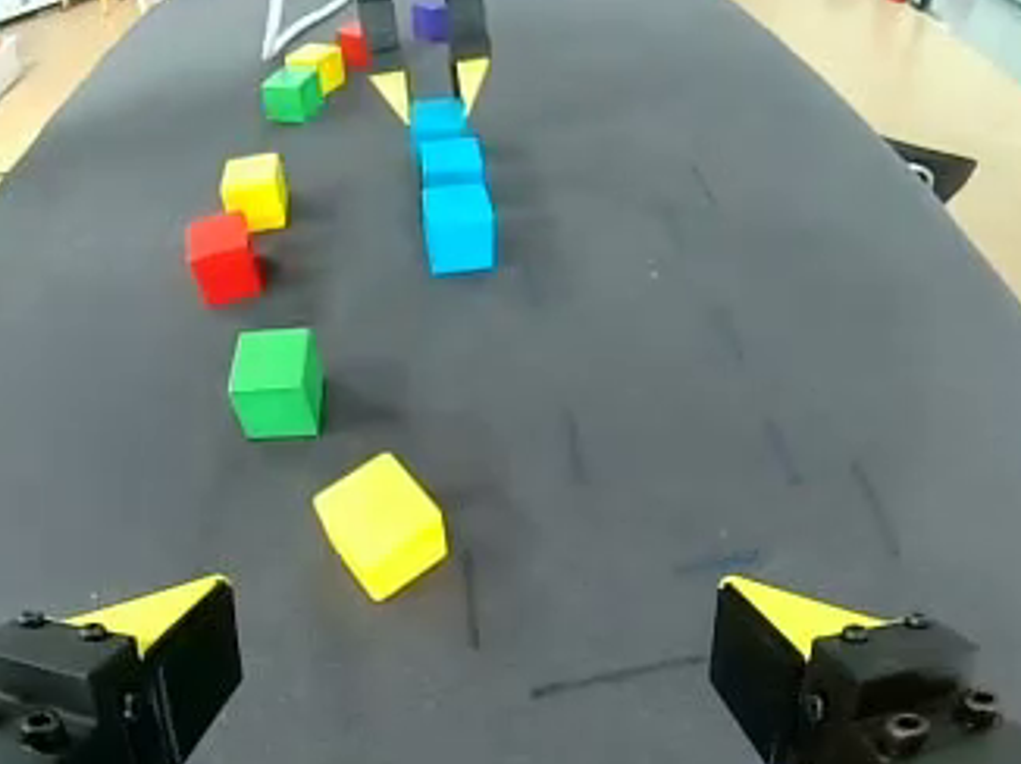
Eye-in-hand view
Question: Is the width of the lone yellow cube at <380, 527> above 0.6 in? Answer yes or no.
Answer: Yes

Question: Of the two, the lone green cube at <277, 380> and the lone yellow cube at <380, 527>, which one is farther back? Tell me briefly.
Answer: The lone green cube.

